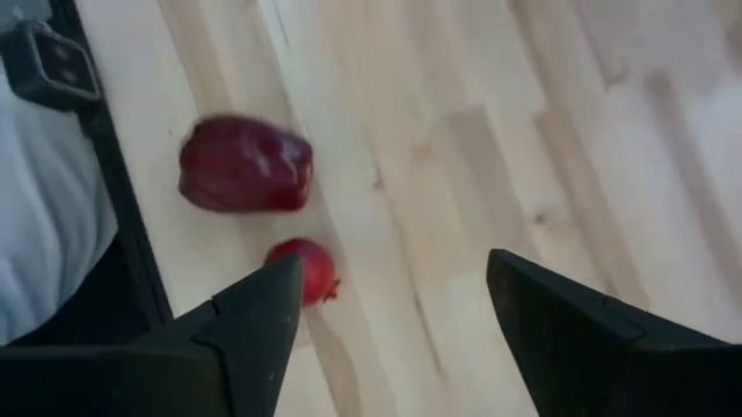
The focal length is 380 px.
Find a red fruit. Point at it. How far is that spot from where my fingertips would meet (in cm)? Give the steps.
Where the fingertips would meet: at (405, 271), depth ≈ 10.9 cm
Red fruit: at (246, 161), depth ≈ 22.9 cm
Forward = object depth − fingertip depth = 22.9 − 10.9 = 12.0 cm
Right of the fingertips ≈ -8.5 cm
Down from the fingertips ≈ -4.6 cm
Straight-line distance = √(forward² + right² + down²) = √(12.0² + (-8.5)² + (-4.6)²) = 15.4 cm
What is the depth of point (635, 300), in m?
0.265
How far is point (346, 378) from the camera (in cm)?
27.9
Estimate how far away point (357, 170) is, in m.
0.282
